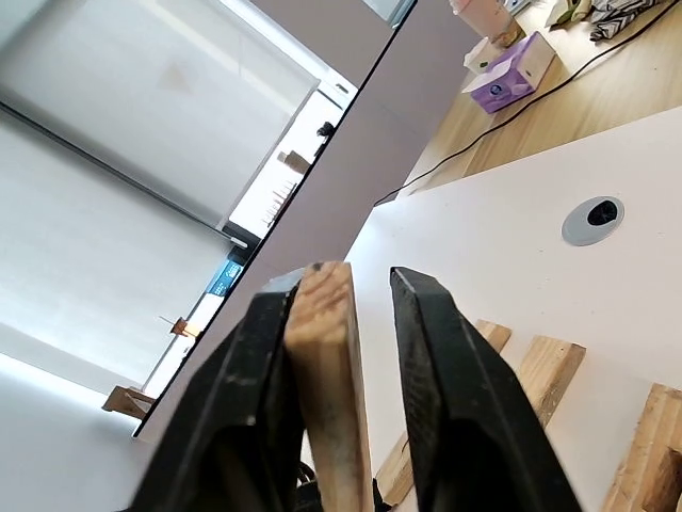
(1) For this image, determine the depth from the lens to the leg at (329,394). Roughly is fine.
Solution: 7 cm
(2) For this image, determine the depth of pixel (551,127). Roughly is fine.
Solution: 48 cm
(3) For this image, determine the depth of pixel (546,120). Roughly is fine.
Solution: 50 cm
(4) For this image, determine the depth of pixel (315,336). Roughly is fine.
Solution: 7 cm
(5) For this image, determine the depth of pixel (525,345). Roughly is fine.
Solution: 31 cm
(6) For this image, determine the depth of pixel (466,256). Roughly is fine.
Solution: 47 cm
